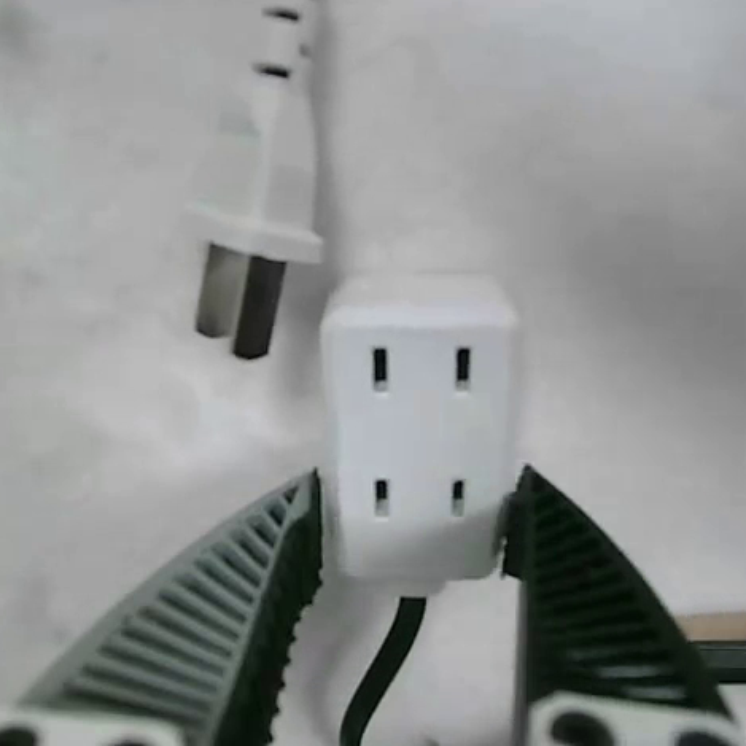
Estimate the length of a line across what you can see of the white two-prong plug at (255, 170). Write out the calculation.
Actual size ~ 1.6 cm
Edges: (204, 170), (315, 171)
Size in the image = sqrt((315 - 204)**2 + (171 - 170)**2) = 111 px
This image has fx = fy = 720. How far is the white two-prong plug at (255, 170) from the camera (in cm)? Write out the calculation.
Distance from the camera = focal length * actual size / size in the image = 720 * 1.6 / 111 = 10.4 cm
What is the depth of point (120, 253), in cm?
10.9
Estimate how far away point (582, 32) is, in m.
0.096
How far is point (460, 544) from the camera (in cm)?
11.5
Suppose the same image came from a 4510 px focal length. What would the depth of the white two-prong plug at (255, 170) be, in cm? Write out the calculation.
Distance from the camera = focal length * actual size / size in the image = 4510 * 1.6 / 111 = 65.0 cm
